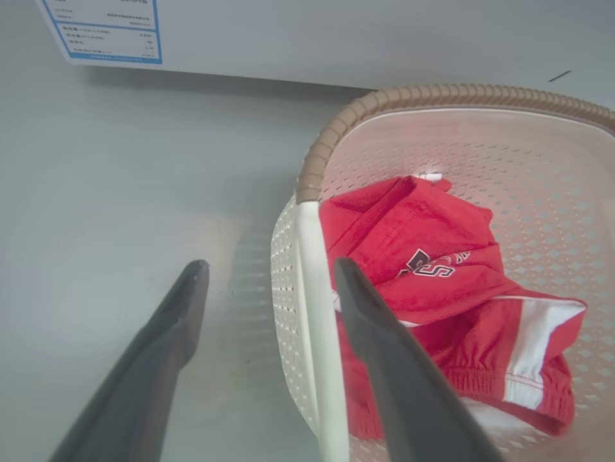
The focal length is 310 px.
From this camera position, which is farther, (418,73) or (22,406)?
(418,73)

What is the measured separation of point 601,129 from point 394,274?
0.570 ft

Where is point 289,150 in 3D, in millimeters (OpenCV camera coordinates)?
(-17, -76, 302)

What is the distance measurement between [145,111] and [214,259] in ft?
0.467

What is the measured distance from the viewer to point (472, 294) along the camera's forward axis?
23.4 centimetres

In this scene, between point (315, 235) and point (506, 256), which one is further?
point (506, 256)

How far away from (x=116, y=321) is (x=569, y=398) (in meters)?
0.316

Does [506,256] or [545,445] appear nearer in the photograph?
[545,445]

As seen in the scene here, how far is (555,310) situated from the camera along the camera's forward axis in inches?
8.57

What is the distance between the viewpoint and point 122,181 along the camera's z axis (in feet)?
0.817

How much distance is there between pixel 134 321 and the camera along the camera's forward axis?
0.235 meters

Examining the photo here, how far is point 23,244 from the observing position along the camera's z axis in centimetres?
21.7

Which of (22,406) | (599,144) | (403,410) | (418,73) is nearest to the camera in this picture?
(403,410)

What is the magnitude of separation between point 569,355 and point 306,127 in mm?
305

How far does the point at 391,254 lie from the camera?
0.247 meters

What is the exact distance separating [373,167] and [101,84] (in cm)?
23.8

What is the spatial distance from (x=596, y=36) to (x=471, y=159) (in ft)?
0.433

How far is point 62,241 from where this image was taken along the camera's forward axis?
0.226 m

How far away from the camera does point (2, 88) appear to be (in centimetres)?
22.8

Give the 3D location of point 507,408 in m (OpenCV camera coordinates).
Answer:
(0.142, 0.125, 0.225)

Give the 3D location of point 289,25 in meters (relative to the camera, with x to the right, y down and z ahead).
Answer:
(-0.012, -0.145, 0.226)

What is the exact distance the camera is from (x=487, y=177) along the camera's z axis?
0.975 ft

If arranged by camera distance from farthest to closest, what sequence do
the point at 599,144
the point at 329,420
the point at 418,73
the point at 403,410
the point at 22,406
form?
the point at 418,73 → the point at 599,144 → the point at 22,406 → the point at 329,420 → the point at 403,410
